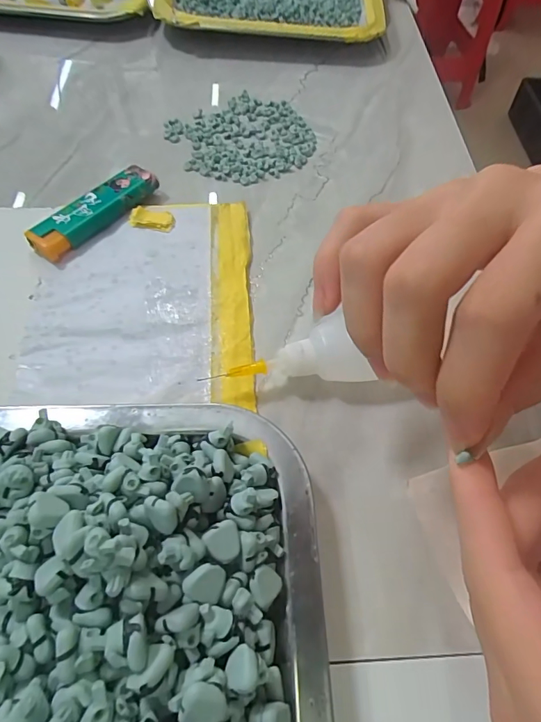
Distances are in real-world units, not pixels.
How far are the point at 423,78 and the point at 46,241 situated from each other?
31.6 centimetres

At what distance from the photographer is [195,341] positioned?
218 millimetres

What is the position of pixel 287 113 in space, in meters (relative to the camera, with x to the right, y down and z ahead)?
(0.012, -0.176, 0.314)

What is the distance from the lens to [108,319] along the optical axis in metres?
0.219

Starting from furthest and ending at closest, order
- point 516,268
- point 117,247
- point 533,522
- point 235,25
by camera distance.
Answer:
1. point 235,25
2. point 117,247
3. point 533,522
4. point 516,268

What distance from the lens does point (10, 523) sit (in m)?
0.133

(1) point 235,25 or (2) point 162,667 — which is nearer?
(2) point 162,667

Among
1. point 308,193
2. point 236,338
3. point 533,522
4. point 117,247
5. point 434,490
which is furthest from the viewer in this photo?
point 308,193

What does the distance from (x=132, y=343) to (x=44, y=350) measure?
0.041 m

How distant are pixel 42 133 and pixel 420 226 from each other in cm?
27.7

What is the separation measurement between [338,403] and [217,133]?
0.686 ft

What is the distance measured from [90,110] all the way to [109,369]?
21.4 centimetres

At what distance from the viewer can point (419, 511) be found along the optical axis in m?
0.186

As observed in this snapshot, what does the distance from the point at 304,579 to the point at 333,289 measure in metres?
0.101

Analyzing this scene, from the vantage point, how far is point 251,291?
0.783 ft

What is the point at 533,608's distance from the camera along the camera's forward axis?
0.109m

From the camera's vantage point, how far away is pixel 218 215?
25.7cm

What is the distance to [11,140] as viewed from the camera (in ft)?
0.949

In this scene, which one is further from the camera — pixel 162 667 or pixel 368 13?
pixel 368 13

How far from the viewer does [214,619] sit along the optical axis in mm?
128

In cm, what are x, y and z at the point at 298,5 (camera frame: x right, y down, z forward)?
(2.4, -29.7, 37.0)

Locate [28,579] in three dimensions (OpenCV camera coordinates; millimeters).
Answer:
(-69, 62, 126)

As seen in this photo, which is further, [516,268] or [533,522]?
[533,522]
